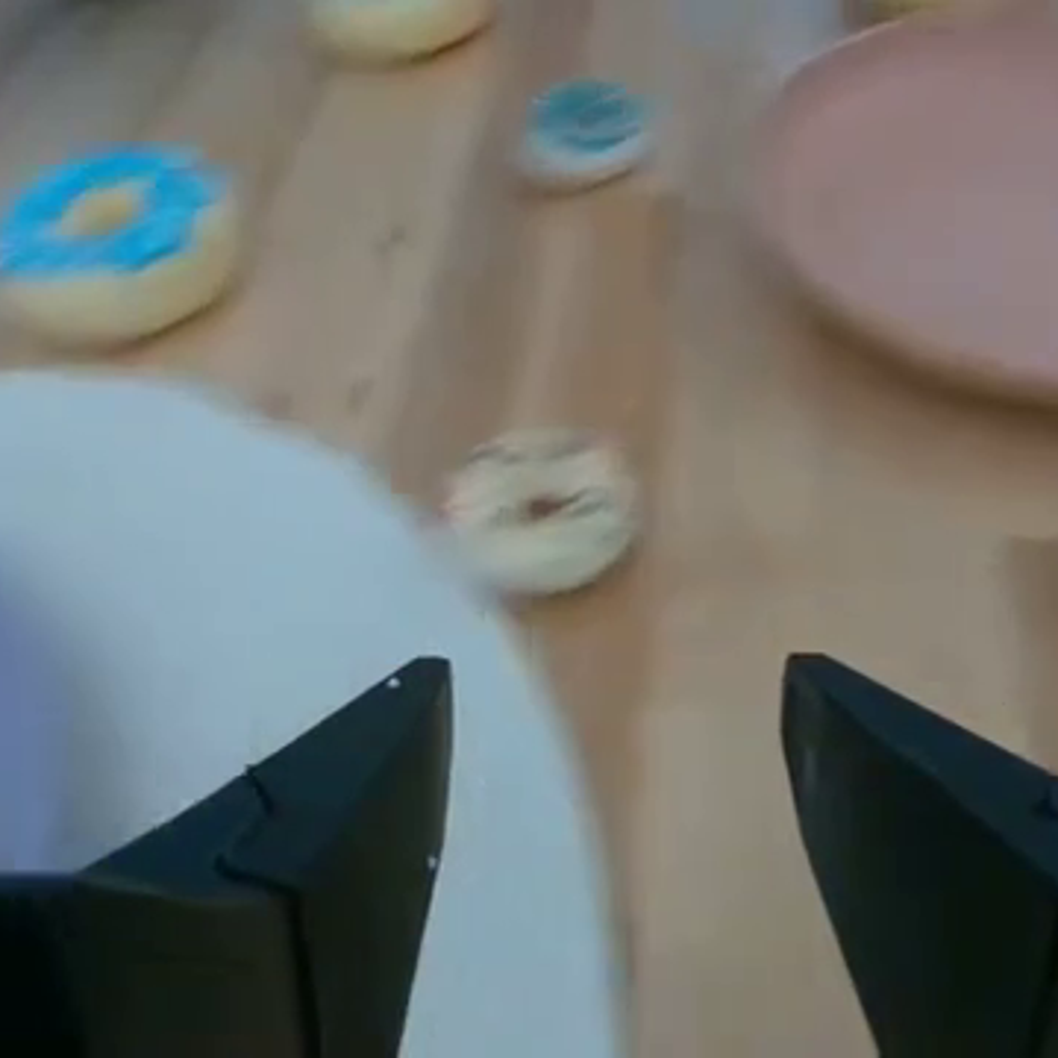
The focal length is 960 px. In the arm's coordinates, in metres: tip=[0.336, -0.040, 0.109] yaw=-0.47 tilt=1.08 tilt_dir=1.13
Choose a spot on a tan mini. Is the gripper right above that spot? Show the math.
Tan mini: pixel (545, 506)
Going straight down, the gripper lands at: (616, 982)
Gap right in the picture ≈ -0.013 m
Gap up in the picture ≈ 0.105 m
Picture right, in the arm's axes = (cos(yaw), sin(yaw)) = (cos(-0.47), sin(-0.47)) = (0.892, -0.453)
Picture up, in the arm's axes = (-sin(yaw), cos(yaw)) = (0.453, 0.892)
Move = gap right * picture right + gap up * picture up = -0.013 * (0.892, -0.453) + 0.105 * (0.453, 0.892) = (0.036, 0.100) m
Target = tip + move = (0.336, -0.040) + (0.036, 0.100) = (0.372, 0.060) m
Length of the move = sqrt(0.036^2 + 0.100^2) = 0.106 m
Lined up (within 0.02 m)? 0.106 >= 0.02, so no
